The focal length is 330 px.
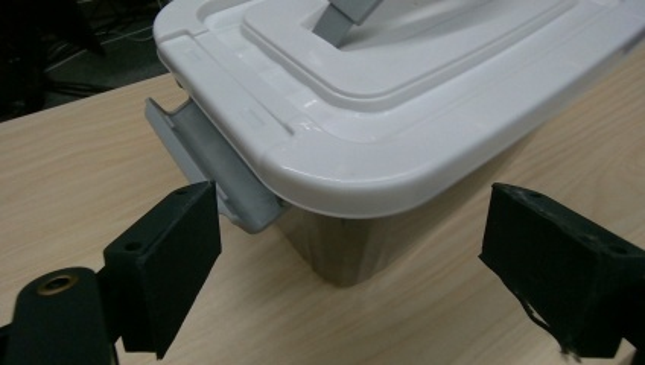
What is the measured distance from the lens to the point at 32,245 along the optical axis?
23.7 centimetres

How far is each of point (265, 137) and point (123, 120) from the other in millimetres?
278

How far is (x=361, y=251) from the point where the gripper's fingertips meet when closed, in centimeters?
6.0

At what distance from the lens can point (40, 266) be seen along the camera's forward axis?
227mm

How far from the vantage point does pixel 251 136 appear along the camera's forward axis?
4.34 inches

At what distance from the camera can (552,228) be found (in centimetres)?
7.1

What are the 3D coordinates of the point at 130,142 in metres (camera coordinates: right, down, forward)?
(-0.177, -0.037, 0.302)

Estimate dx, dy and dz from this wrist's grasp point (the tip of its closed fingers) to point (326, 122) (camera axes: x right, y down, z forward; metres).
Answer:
(-0.008, -0.028, 0.001)

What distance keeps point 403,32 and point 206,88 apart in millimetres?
93

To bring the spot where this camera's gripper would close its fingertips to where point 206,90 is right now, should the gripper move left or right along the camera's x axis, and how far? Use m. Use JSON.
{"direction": "left", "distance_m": 0.055}

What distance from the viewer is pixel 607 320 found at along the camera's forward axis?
0.06 meters

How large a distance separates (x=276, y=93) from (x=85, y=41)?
5.548ft

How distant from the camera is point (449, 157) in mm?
102

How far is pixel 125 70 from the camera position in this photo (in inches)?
59.09

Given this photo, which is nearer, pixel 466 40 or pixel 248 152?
pixel 248 152

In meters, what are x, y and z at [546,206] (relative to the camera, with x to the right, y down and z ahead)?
(0.054, 0.006, 0.079)

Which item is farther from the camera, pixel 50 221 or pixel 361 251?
pixel 50 221

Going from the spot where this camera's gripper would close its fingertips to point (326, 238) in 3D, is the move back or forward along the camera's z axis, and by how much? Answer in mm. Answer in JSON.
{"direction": "forward", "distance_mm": 46}

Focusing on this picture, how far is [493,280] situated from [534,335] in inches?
1.43

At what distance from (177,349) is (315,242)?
0.11 m

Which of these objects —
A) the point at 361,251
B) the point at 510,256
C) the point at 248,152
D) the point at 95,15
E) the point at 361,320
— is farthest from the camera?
the point at 95,15

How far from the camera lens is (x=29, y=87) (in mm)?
1290

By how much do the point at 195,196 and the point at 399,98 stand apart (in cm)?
7.9

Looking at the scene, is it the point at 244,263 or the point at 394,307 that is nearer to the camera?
the point at 394,307

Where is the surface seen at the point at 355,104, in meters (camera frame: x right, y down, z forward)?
(0.012, -0.028, 0.119)

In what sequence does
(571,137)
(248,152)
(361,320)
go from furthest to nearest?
(571,137)
(361,320)
(248,152)

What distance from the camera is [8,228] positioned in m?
0.25
